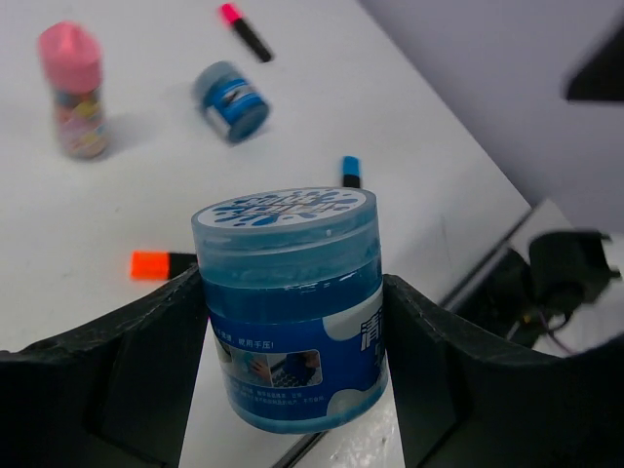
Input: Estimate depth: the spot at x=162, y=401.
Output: 9.9 cm
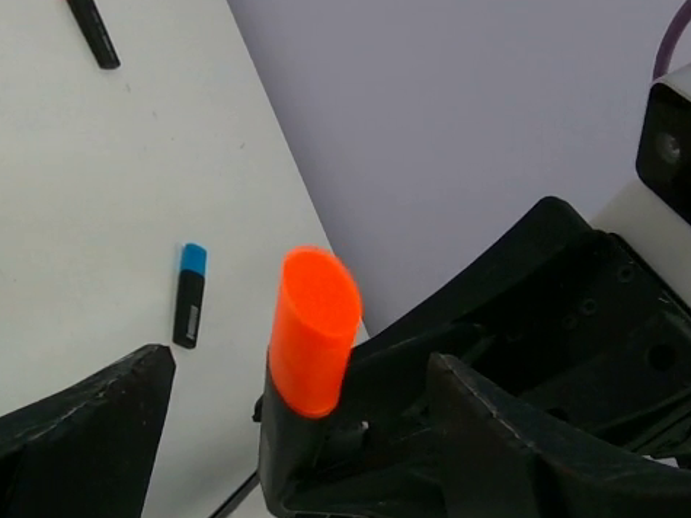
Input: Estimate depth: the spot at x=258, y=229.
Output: 69.6 cm
